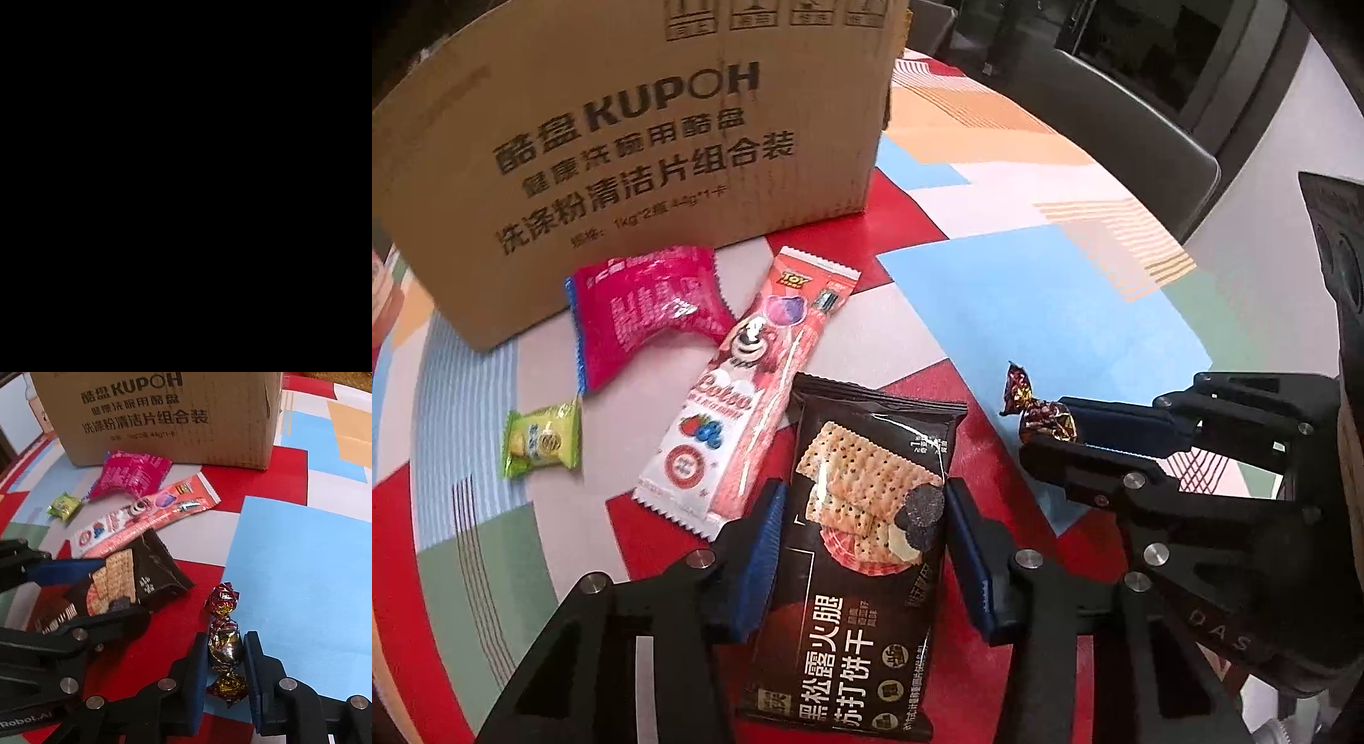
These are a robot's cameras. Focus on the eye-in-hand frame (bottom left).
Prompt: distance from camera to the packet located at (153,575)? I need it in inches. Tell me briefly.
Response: 5.6 in or so.

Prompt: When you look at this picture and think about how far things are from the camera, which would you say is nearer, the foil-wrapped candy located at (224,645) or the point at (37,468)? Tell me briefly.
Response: the foil-wrapped candy located at (224,645)

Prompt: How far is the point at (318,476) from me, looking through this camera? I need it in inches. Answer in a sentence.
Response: It's about 7.1 in away.

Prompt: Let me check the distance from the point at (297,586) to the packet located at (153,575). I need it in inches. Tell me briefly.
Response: About 3.5 in apart.

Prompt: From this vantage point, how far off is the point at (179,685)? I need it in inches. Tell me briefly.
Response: 2.9 in, roughly.

